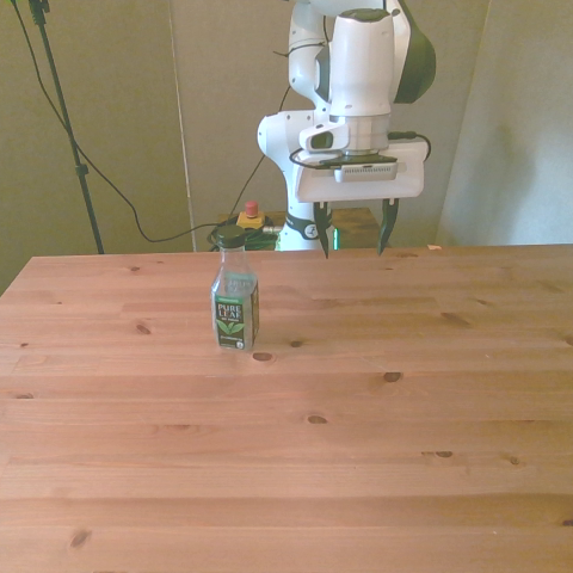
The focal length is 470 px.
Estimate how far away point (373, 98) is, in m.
0.633
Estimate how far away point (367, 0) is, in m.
0.782
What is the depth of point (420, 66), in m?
0.685
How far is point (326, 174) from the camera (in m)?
0.704
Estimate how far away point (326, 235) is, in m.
0.751
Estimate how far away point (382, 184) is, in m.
0.705
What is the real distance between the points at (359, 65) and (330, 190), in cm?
17.5
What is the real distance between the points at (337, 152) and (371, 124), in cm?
5.8
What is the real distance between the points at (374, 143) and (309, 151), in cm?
8.9
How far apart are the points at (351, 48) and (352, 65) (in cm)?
2.0
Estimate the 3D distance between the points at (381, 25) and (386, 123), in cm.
12.1
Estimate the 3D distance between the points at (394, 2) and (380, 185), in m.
0.307
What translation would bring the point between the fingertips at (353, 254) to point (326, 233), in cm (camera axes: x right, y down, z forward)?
-5.0, -3.3, -2.6
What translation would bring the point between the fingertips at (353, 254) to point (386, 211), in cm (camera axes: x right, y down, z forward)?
3.9, -6.4, -4.5
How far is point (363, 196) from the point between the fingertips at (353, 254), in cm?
10.5
